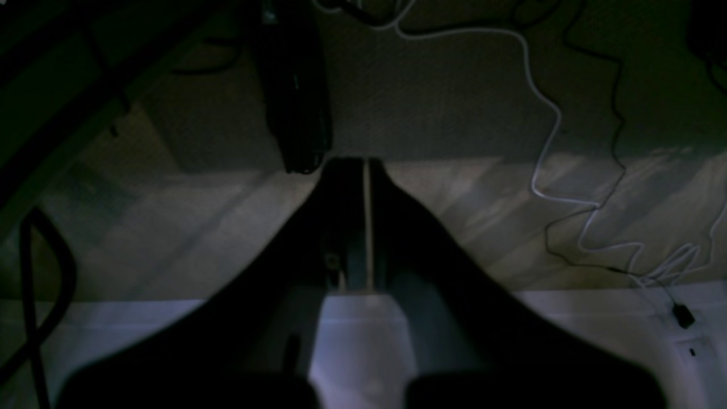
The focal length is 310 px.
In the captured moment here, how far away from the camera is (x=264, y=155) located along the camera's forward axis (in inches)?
28.22

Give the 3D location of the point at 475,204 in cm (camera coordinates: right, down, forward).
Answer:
(30.6, -0.1, 85.5)

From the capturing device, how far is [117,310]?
4.016 ft

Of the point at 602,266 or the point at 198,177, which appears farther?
the point at 602,266

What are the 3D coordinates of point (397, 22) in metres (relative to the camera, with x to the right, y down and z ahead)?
(0.055, -0.306, 0.519)

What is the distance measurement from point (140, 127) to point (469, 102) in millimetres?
693

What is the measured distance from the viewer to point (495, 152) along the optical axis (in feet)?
2.387

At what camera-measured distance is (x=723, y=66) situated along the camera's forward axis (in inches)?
23.03

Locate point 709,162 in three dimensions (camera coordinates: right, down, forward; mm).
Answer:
(872, -107, 770)

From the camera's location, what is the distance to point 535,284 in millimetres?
1199

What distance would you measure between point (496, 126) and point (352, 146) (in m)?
0.318

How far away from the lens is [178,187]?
0.782 m

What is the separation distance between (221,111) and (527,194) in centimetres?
77.3

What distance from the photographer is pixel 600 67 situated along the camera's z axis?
1.927 feet

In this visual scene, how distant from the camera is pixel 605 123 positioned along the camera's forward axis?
0.677 metres

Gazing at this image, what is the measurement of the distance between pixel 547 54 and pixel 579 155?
295 millimetres

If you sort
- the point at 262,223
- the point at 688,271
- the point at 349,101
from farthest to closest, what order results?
the point at 688,271 → the point at 262,223 → the point at 349,101

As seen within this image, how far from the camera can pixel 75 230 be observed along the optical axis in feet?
2.925

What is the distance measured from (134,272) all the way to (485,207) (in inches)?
45.73

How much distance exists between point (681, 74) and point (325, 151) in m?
0.726

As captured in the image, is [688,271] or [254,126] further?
[688,271]

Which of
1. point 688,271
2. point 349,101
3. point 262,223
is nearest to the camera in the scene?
point 349,101

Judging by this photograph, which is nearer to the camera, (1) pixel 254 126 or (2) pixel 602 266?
(1) pixel 254 126
